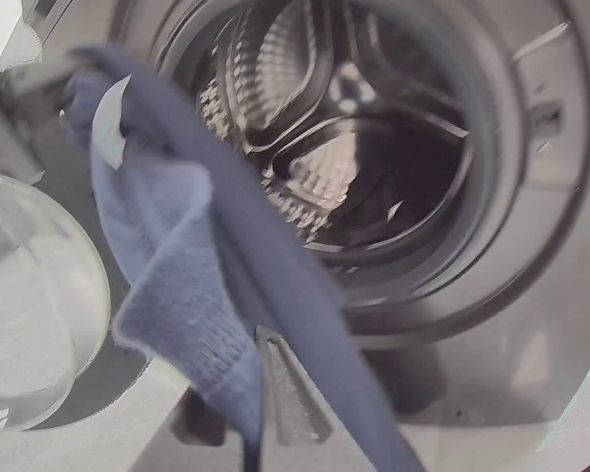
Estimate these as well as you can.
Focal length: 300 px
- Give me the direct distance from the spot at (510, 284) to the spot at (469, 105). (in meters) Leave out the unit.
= 0.16
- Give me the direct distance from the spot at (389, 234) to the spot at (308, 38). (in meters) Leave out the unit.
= 0.33
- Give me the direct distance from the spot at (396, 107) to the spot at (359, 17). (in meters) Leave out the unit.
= 0.15
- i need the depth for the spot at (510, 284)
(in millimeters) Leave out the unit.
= 241
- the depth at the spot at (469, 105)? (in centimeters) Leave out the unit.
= 17
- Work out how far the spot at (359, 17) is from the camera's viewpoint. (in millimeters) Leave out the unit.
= 372
